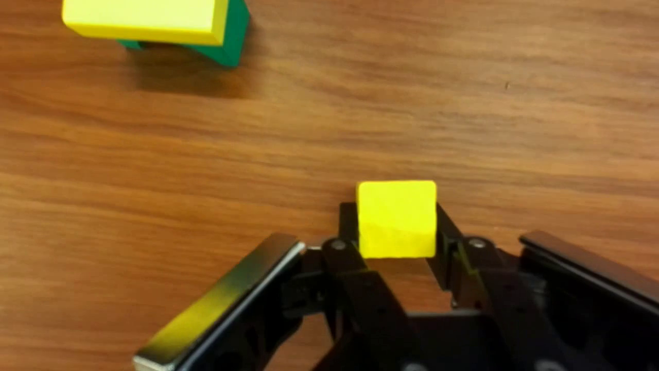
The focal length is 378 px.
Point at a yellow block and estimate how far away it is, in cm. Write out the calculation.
Pixel: (139, 15)
Opposite edges: (64, 23), (225, 23)
Size in pixels = 225 - 64 = 161 px
True size ~ 6.5 cm
Distance from the camera = focal length * true size / size in pixels = 378 * 6.5 / 161 = 15.3 cm
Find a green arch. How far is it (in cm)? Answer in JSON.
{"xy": [236, 41], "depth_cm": 19.0}
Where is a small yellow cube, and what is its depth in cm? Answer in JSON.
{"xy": [397, 218], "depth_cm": 15.2}
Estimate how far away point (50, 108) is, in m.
0.206
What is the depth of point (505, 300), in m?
0.094
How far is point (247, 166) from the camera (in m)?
0.197
